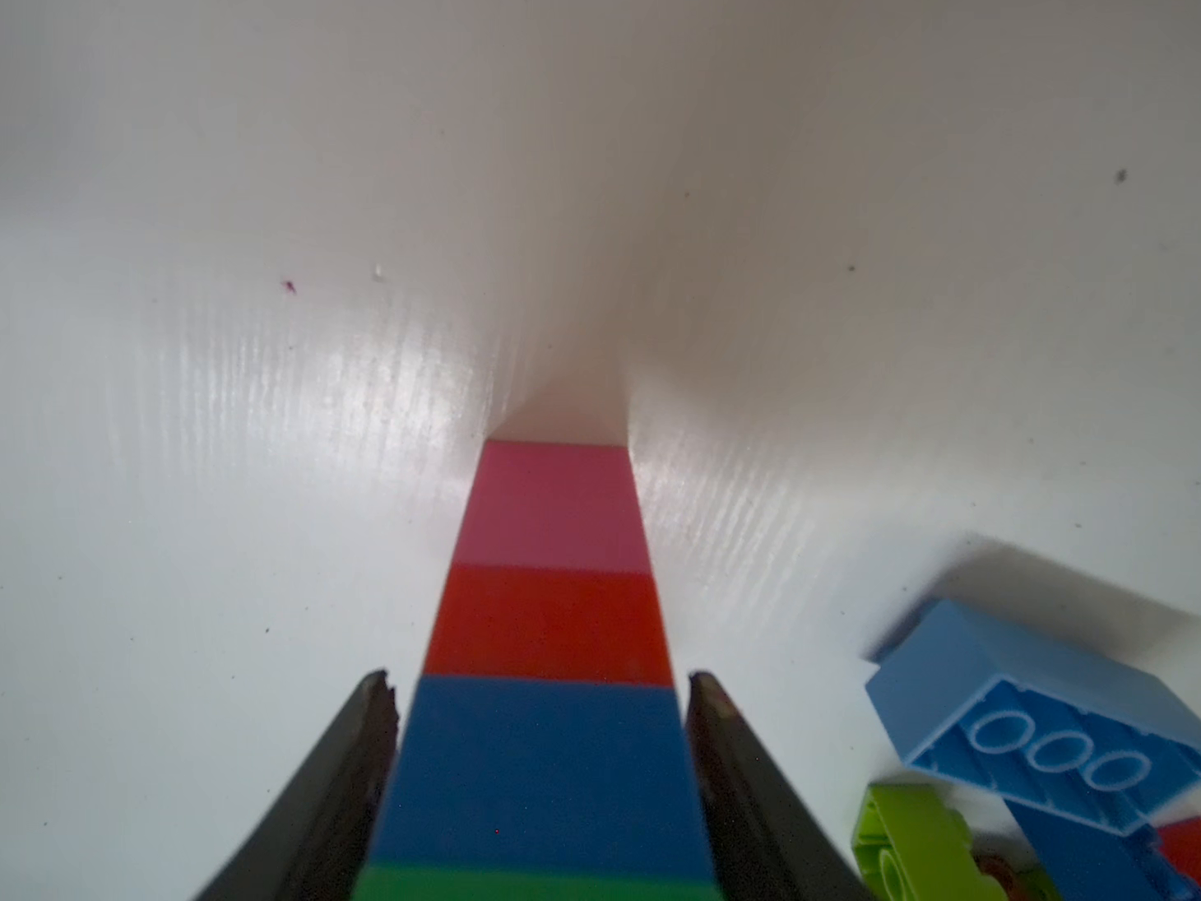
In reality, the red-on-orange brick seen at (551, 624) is 1.6 centimeters wide.
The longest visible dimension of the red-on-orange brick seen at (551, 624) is 3.2 centimeters.
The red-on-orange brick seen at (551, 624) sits 7.7 centimeters from the camera.
